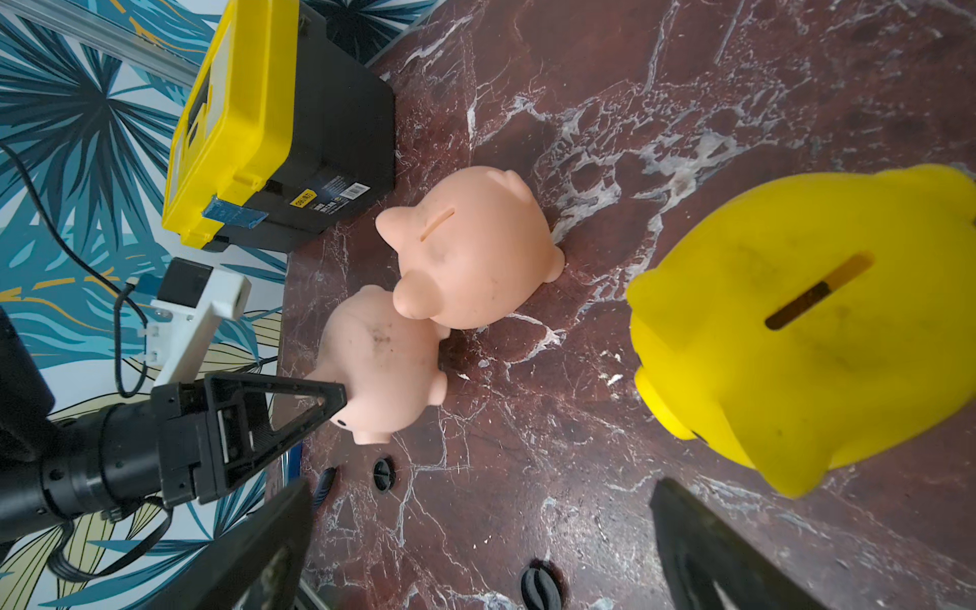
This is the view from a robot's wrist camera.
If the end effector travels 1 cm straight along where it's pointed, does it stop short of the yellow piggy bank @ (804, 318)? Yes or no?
yes
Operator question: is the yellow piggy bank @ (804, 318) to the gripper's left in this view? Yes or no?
no
